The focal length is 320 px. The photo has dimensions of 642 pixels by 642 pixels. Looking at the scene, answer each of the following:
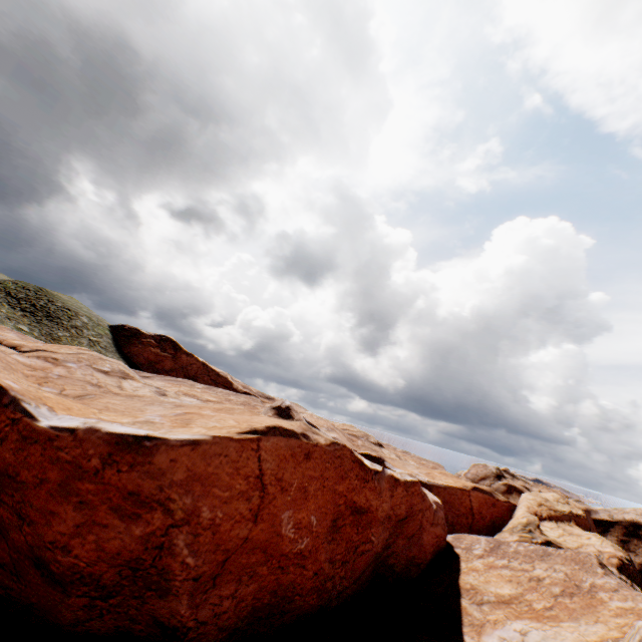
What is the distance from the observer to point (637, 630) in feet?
40.5

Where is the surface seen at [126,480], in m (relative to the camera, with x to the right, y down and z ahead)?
(-5.85, 4.82, 9.68)

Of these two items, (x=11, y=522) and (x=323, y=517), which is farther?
(x=323, y=517)

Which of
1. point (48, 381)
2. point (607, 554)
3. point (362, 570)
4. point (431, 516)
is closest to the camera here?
point (48, 381)

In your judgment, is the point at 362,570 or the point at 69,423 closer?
the point at 69,423

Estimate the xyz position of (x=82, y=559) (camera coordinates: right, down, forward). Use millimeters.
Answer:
(-7254, 7254, 9773)

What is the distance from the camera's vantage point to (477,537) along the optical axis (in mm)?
24547

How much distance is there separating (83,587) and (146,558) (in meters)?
2.32

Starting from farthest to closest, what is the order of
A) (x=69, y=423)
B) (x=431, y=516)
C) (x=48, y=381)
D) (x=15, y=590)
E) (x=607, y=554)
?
(x=607, y=554), (x=431, y=516), (x=48, y=381), (x=15, y=590), (x=69, y=423)

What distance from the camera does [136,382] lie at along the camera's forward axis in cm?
2133

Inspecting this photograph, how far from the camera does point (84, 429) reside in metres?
9.52

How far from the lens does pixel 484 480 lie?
165 feet

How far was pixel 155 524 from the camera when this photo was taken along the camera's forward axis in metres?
10.1

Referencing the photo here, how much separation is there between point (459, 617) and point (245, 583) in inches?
503

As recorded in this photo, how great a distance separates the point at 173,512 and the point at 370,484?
9.82 metres

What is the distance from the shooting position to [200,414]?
14539mm

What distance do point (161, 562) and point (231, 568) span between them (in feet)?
9.18

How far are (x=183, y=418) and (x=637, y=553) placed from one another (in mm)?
49854

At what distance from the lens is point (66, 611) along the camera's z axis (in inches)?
411

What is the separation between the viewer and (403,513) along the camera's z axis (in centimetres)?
1983

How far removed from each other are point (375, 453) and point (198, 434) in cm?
2917

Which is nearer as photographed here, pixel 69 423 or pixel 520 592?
pixel 69 423

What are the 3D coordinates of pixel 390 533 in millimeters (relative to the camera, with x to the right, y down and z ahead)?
(4225, 12857, 19453)
